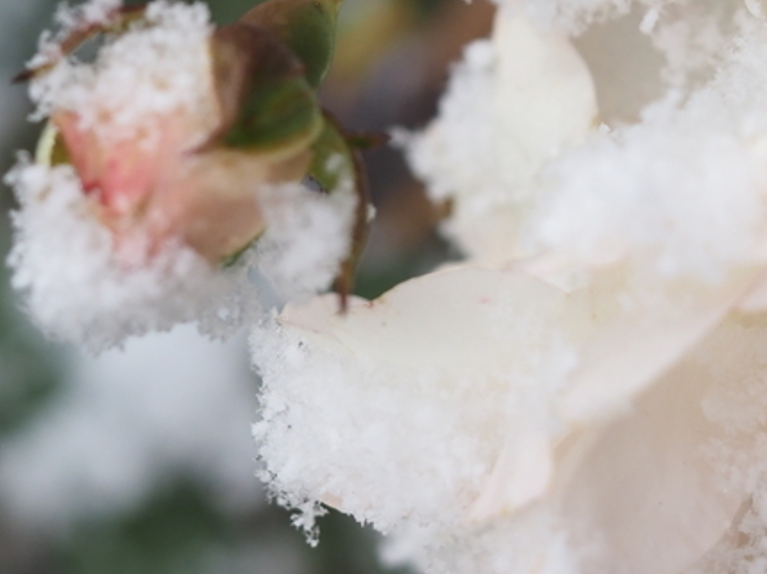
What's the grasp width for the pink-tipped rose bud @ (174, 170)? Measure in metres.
Approx. 0.017 m.
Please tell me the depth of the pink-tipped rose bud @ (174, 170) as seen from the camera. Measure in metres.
Approx. 0.133 m.
